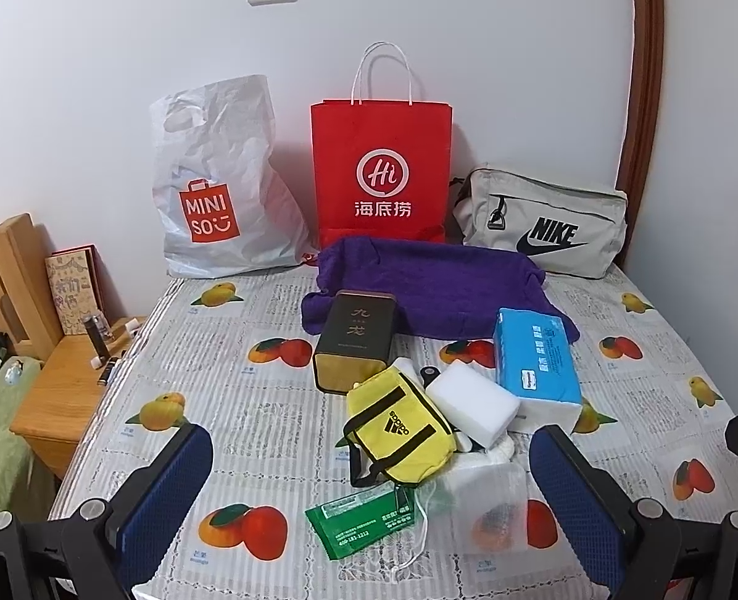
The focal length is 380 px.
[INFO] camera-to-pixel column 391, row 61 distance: 607 mm.
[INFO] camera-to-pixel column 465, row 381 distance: 345 mm.
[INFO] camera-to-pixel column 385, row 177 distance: 606 mm.
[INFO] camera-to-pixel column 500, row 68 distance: 620 mm.
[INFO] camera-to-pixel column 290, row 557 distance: 259 mm.
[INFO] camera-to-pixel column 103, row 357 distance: 671 mm.
